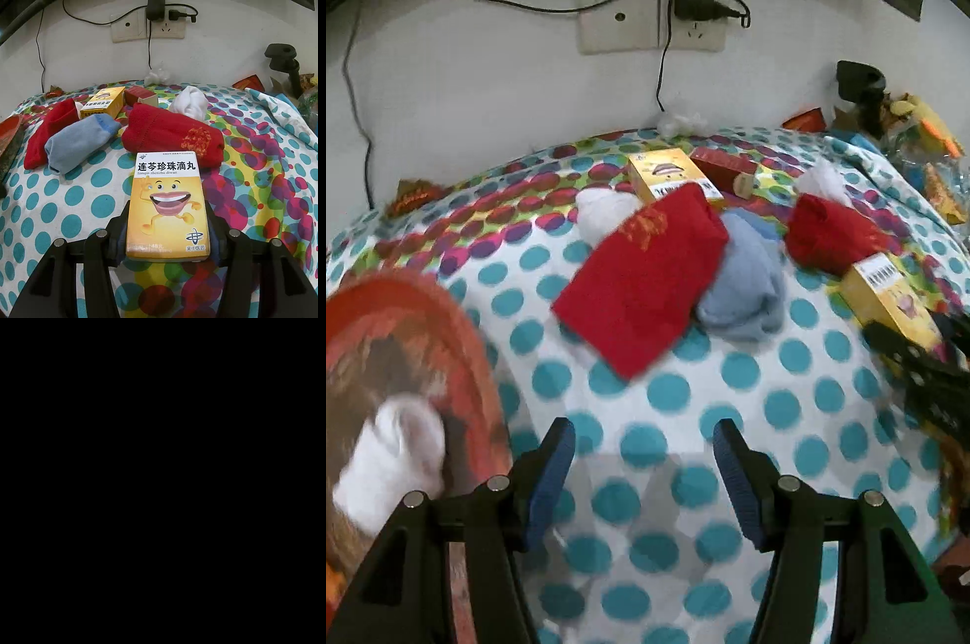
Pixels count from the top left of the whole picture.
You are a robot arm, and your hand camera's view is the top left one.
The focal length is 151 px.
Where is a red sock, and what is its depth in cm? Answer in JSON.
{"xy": [172, 137], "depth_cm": 13.4}
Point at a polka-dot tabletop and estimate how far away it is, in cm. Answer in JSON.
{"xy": [75, 200], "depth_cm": 13.0}
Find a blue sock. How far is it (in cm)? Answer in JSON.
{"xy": [80, 142], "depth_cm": 13.8}
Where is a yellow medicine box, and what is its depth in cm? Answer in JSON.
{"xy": [168, 208], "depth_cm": 9.5}
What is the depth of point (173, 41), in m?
0.256
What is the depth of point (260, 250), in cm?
6.4
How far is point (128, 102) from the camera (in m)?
0.244
